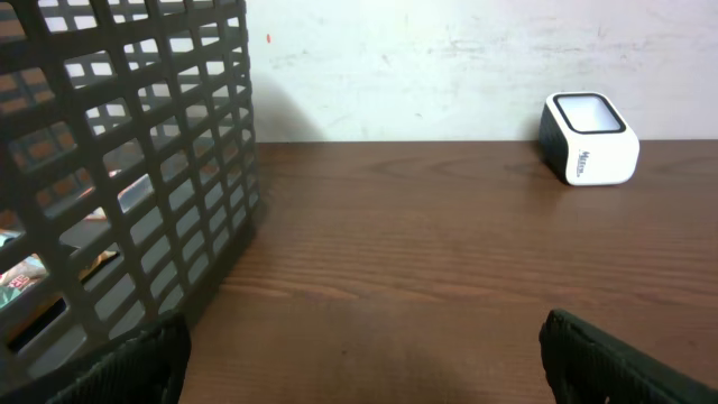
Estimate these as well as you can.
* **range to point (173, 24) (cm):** 22.1
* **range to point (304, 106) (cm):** 59.7
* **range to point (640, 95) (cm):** 54.6
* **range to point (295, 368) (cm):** 26.6
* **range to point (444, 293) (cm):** 32.2
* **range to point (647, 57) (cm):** 51.8
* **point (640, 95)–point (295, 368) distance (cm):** 61.7
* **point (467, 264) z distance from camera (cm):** 35.1
